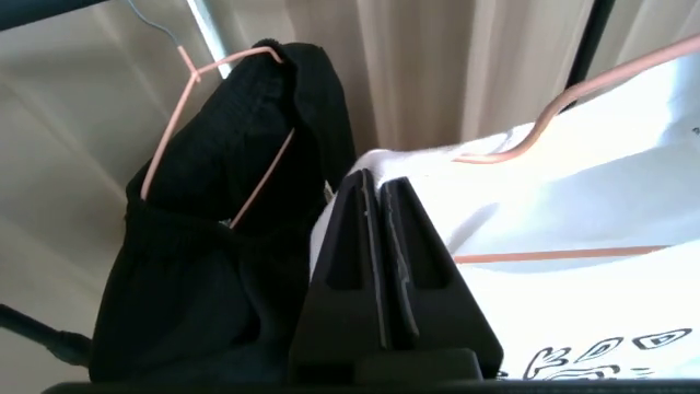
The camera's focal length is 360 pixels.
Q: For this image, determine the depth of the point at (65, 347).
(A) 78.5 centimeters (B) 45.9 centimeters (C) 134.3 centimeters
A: (B)
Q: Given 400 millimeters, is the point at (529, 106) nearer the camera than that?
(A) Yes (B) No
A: (B)
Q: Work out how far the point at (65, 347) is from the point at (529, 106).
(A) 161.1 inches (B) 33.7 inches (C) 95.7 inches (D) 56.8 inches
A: (B)
